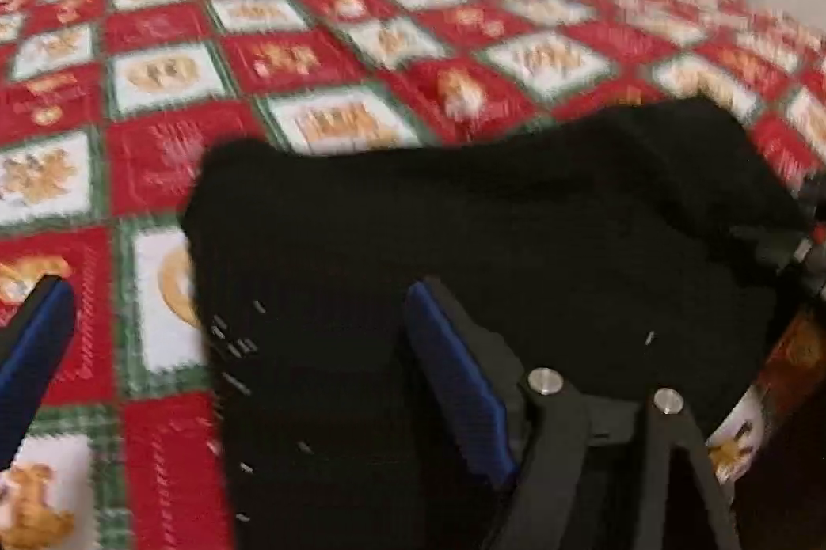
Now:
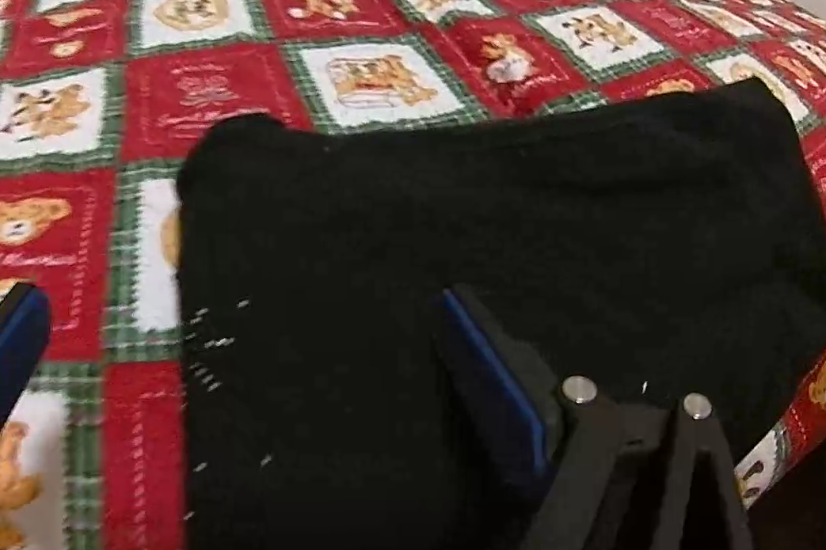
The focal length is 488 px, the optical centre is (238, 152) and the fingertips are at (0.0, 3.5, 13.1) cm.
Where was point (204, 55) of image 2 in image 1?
[180, 115]
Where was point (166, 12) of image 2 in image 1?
[139, 76]
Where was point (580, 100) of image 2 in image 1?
[531, 126]
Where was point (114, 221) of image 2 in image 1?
[114, 276]
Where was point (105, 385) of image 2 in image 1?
[124, 424]
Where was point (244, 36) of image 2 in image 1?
[215, 95]
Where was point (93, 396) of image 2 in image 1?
[114, 435]
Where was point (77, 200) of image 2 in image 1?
[76, 259]
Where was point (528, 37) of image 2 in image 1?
[480, 72]
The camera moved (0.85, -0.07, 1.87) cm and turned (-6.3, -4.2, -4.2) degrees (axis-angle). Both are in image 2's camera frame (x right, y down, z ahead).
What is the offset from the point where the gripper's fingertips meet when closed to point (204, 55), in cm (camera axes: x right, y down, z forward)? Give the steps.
Match in image 1: (180, 115)
Lens distortion: small
Corrected for the turn = (180, 115) rotated by (6.3, 4.2, 4.2) degrees = (220, 58)
Parallax in x = 220 - 204 = 16 px
Pixels from centre = 220 - 238 = -18 px
Depth = (focal length * move right - pixels from centre * move ahead) / parallax = (488 * 0.85 - (-18) * 1.87) / 16 = (414.8 - (-33.66)) / 16 = 448.46 / 16 = 28.0 cm
Right of the camera = (x - centre x) * depth / focal length = (204 - 238) * 28.0 / 488 = -2.0 cm
Down from the camera = (y - centre y) * depth / focal length = (55 - 152) * 28.0 / 488 = -5.6 cm
Offset = (right, down, depth) - fingertips = (-2.0, -5.6, 28.0) - (0.0, 3.5, 13.1) = (-2.0, -9.1, 14.9) cm
Would closing now pinch that exact spot? no
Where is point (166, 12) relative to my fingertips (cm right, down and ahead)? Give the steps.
Match in image 1: (139, 76)
Lens distortion: small
Corrected for the turn = (139, 76) rotated by (6.3, 4.2, 4.2) degrees = (182, 15)
Parallax in x = 182 - 166 = 16 px
Pixels from centre = 182 - 238 = -56 px
Depth = (focal length * move right - pixels from centre * move ahead) / parallax = (488 * 0.85 - (-56) * 1.87) / 16 = (414.8 - (-104.72)) / 16 = 519.52 / 16 = 32.5 cm
Right of the camera ≈ -4.9 cm
Down from the camera ≈ -9.7 cm
Offset = (right, down, depth) - fingertips = (-4.9, -9.7, 32.5) - (0.0, 3.5, 13.1) = (-4.9, -13.2, 19.4) cm
Would closing now pinch that exact spot? no
